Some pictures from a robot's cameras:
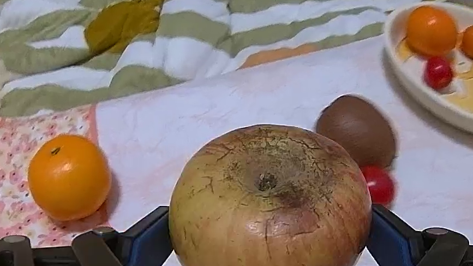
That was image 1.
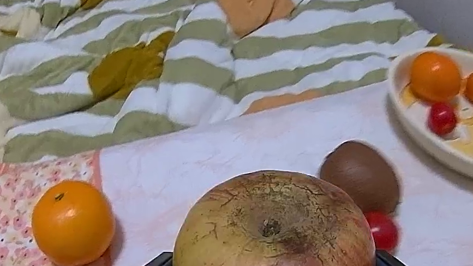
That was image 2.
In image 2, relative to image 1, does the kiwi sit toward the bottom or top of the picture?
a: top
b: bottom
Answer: b
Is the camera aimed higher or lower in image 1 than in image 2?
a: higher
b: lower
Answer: b
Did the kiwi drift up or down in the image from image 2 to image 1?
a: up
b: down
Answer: a
